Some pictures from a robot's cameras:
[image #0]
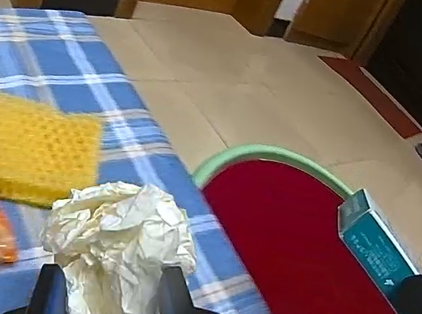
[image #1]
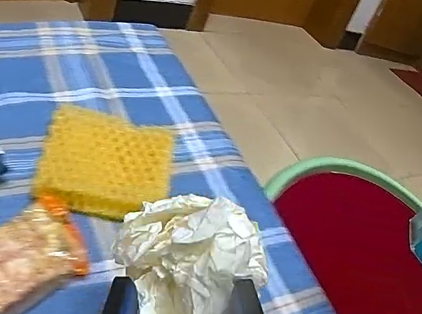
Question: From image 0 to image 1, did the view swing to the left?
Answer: yes

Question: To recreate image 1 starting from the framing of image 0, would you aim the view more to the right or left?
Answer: left

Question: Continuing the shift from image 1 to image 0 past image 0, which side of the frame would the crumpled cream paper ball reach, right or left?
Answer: left

